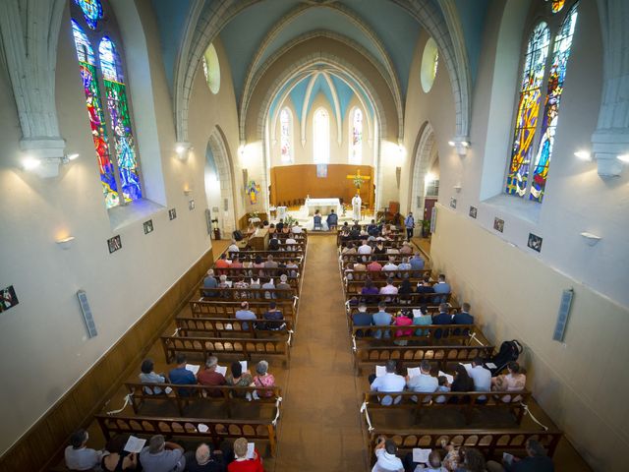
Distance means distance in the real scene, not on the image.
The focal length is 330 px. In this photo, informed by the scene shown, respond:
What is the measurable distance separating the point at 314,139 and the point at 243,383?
21404 millimetres

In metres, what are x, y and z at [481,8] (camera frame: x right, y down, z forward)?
(4.03, -5.50, 7.95)

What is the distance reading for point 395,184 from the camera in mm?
18391

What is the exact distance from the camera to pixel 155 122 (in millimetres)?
8078

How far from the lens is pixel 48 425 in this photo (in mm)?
4703

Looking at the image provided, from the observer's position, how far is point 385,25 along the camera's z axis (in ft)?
44.1

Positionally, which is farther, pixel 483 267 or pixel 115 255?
pixel 483 267

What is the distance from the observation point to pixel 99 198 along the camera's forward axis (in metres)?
6.14

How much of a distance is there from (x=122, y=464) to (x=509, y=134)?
9398 millimetres

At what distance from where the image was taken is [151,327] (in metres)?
7.66

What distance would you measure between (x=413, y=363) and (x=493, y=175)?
4.88 m

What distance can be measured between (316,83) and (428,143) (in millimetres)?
11477

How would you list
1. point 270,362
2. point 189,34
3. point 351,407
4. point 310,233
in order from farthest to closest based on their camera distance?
point 310,233 > point 189,34 > point 270,362 > point 351,407

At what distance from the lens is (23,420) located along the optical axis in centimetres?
436

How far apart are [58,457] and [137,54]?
26.5ft

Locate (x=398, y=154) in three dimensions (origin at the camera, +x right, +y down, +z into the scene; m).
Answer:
(4.45, -4.29, 17.39)

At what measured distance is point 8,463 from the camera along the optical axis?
411 cm

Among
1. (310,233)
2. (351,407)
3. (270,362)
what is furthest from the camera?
(310,233)

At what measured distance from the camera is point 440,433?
4.21 m

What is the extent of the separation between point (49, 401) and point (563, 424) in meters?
7.72

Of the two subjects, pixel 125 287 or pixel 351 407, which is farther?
pixel 125 287

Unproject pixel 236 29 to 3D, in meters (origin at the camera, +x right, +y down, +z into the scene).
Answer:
(-3.19, -8.44, 13.40)

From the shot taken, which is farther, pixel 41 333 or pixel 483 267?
pixel 483 267
